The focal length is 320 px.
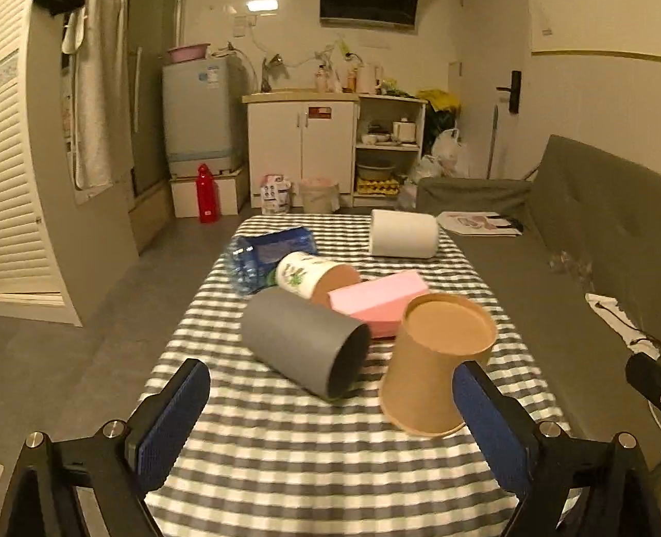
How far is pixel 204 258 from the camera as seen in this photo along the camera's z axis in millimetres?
1504

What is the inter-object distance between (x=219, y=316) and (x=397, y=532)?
28.3cm

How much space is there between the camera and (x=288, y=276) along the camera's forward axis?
1.129ft

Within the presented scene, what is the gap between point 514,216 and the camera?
1.23 meters

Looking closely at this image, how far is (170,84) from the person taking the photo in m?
1.56

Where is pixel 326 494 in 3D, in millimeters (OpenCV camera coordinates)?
(-3, 151, 173)

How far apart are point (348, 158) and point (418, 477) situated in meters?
2.03

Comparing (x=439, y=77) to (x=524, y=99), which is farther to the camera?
(x=439, y=77)

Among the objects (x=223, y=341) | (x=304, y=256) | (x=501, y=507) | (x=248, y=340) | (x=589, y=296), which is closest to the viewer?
(x=501, y=507)

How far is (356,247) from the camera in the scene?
51.1 centimetres

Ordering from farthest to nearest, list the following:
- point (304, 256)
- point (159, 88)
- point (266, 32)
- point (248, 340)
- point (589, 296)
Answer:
point (266, 32)
point (159, 88)
point (589, 296)
point (304, 256)
point (248, 340)

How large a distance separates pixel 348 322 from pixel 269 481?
13.2 cm

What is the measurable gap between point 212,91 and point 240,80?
0.36 metres

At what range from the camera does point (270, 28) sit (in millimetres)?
1834

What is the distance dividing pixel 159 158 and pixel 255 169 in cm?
65.9

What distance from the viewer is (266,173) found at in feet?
6.69

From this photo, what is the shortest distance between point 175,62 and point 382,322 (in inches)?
85.06

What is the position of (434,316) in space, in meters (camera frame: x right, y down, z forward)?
(0.078, 0.036, 0.227)

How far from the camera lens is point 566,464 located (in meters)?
0.05

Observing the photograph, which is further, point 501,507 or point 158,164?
point 158,164

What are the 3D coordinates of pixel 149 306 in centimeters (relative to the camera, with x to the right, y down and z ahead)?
(-74.1, 15.4, 113.9)

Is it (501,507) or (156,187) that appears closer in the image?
(501,507)

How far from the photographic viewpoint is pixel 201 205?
1883mm
